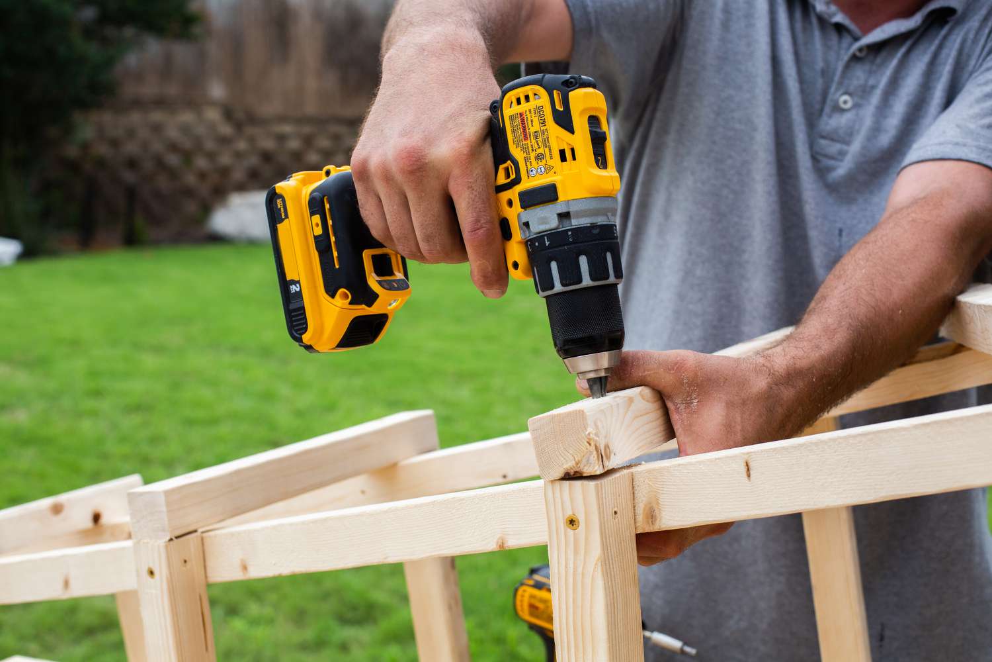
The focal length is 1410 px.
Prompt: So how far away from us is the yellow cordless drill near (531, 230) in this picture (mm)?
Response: 765 mm

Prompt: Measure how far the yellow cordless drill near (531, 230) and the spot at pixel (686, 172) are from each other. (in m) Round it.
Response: 0.24 m

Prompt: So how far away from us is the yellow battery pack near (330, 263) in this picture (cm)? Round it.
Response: 88 cm

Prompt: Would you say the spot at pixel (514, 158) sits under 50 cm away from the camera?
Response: no

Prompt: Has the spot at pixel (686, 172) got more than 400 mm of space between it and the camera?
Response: yes

